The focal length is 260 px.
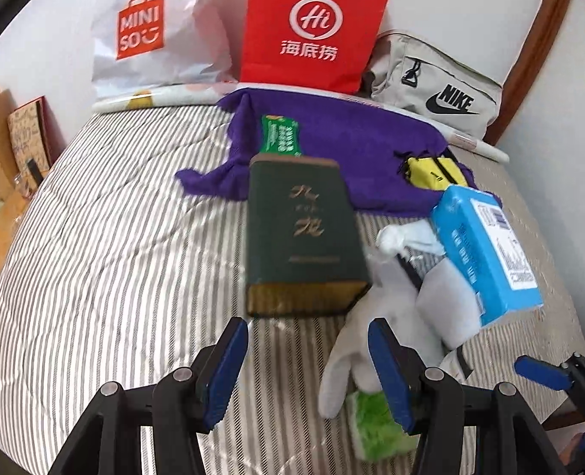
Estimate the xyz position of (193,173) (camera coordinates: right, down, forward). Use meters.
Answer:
(-0.095, -0.062, 0.234)

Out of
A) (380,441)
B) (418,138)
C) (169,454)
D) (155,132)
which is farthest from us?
(418,138)

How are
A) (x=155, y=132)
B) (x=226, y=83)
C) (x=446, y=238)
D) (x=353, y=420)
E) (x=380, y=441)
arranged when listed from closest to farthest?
(x=380, y=441)
(x=353, y=420)
(x=446, y=238)
(x=155, y=132)
(x=226, y=83)

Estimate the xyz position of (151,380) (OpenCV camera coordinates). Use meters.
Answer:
(-0.105, 0.101, 0.151)

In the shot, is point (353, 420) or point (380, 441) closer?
point (380, 441)

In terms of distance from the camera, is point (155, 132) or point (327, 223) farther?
point (155, 132)

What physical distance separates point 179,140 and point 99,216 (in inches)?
5.77

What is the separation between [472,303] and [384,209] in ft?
0.469

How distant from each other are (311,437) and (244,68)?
524mm

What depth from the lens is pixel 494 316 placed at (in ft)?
0.595

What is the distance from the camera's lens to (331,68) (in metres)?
0.405

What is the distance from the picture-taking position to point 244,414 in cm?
15.0

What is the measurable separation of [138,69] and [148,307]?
14.38 inches

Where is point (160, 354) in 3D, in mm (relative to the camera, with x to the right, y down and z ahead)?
(-99, 84, 163)

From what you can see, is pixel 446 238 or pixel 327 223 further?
pixel 446 238

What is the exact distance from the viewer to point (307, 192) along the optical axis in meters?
0.192

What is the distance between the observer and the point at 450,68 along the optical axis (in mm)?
385

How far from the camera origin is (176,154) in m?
0.294

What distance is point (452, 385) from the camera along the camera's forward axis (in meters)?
0.059

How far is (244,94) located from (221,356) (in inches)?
14.01

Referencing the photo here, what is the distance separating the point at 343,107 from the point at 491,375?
0.419m

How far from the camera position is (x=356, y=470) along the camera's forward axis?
130 mm

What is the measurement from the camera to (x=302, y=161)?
0.215m
